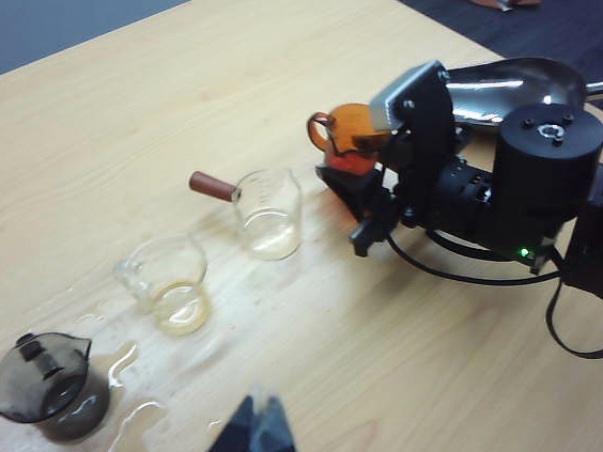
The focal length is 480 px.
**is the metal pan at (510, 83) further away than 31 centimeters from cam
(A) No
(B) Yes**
(B) Yes

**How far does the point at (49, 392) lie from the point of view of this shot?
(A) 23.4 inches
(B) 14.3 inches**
(B) 14.3 inches

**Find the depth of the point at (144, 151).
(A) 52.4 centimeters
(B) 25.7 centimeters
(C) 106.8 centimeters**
(A) 52.4 centimeters

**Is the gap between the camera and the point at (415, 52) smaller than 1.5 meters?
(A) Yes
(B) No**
(A) Yes

